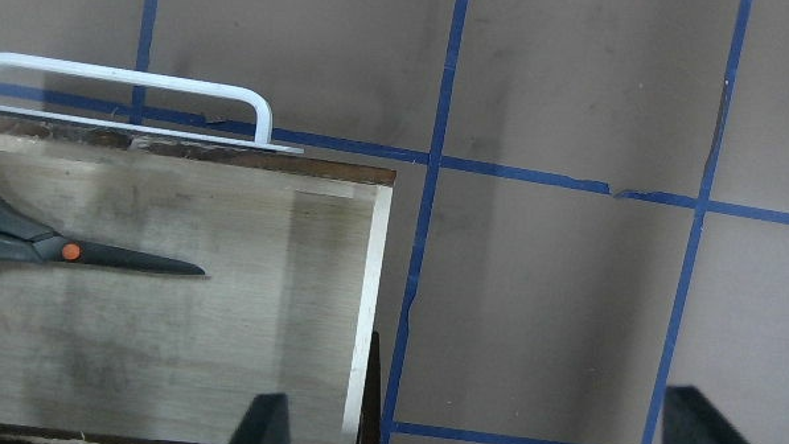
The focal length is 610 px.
Measured left/right from the fingertips, the scissors at (31,242) sit 25.8 centimeters left.
The fingertips would draw level with the scissors at (31,242) after a forward move of 22.0 centimeters.
